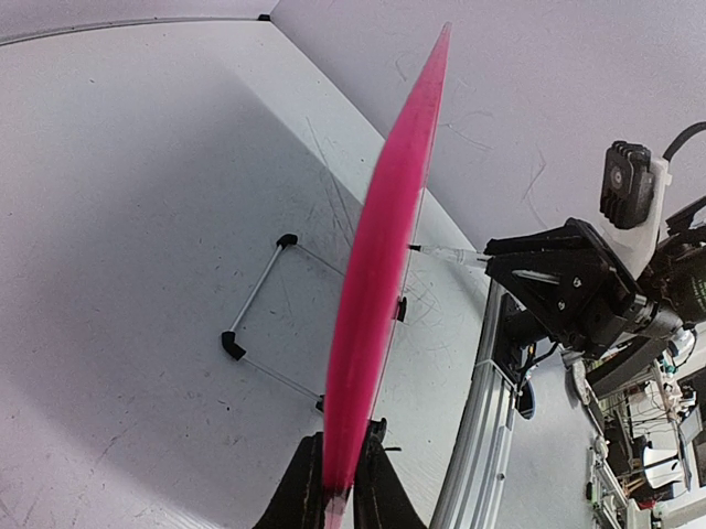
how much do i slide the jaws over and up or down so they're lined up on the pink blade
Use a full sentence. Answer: Along its own axes, the gripper should go toward the pink blade by 4mm right and 70mm up.
